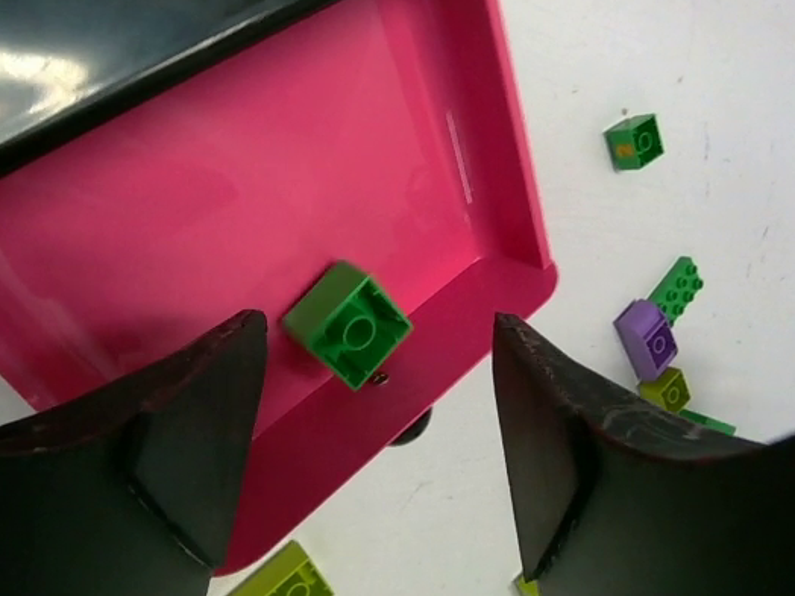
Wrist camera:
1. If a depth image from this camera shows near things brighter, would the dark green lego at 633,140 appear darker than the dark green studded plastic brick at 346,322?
yes
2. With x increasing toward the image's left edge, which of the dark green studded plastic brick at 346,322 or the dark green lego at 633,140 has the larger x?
the dark green studded plastic brick
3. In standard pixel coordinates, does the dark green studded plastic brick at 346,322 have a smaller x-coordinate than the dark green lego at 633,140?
yes
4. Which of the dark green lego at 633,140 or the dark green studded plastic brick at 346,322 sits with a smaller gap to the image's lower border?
the dark green studded plastic brick
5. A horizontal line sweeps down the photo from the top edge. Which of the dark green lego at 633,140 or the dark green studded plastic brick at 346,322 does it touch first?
the dark green lego
